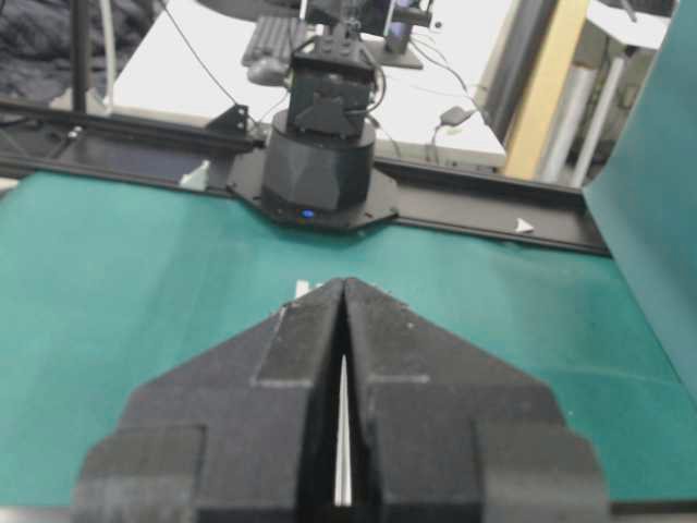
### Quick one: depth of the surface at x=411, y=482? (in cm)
Close to 7.0 centimetres.

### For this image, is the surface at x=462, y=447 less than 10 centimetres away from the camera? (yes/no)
yes

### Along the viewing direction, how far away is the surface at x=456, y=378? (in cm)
Its depth is about 8.6 centimetres.

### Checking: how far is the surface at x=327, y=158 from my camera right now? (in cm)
The depth is 76.2 centimetres.

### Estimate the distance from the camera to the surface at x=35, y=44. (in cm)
About 243.5 centimetres from the camera.

